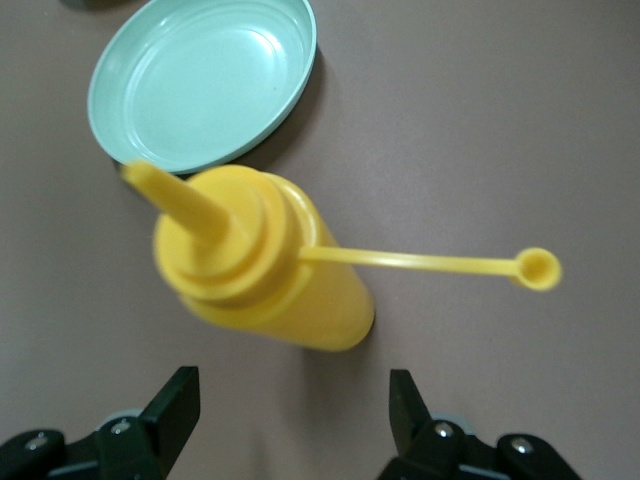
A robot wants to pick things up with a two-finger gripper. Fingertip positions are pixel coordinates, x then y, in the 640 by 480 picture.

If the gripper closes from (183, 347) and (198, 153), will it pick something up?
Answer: Yes

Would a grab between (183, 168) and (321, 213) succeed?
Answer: Yes

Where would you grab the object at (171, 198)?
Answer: [[124, 193], [343, 216]]

